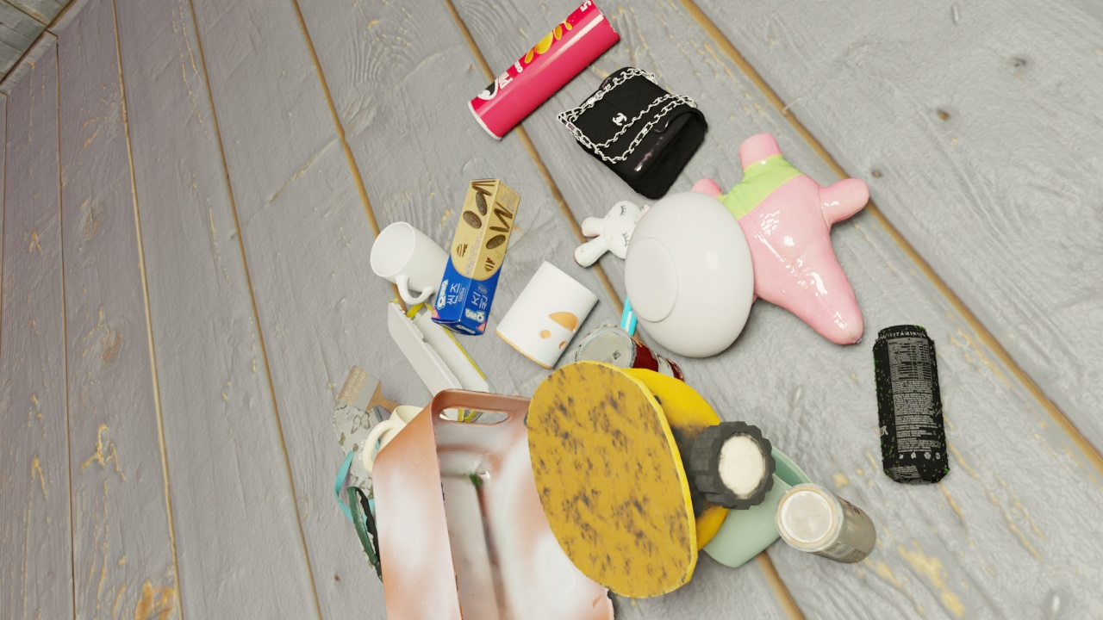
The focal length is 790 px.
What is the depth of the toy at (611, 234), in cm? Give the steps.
Endpoints: (622, 200), (589, 266)
Physical span: about 8.9 cm
Span in the image = sqrt((622 - 589)^2 + (266 - 200)^2) = 74 px
Depth = focal length * physical span / span in the image = 790 * 8.9 / 74 = 95.0 cm
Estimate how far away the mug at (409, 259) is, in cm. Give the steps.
Endpoints: (380, 232), (437, 292)
Physical span: about 11.5 cm
Span in the image = sqrt((437 - 380)^2 + (292 - 232)^2) = 83 px
Depth = focal length * physical span / span in the image = 790 * 11.5 / 83 = 109.5 cm
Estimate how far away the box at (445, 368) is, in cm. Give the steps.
Endpoints: (394, 301), (471, 421)
Physical span: about 18.8 cm
Span in the image = sqrt((471 - 394)^2 + (421 - 301)^2) = 143 px
Depth = focal length * physical span / span in the image = 790 * 18.8 / 143 = 103.9 cm
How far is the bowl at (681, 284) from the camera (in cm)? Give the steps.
Endpoints: (690, 191), (690, 358)
Physical span: about 17.5 cm
Span in the image = 358 - 191 = 167 px
Depth = focal length * physical span / span in the image = 790 * 17.5 / 167 = 82.8 cm
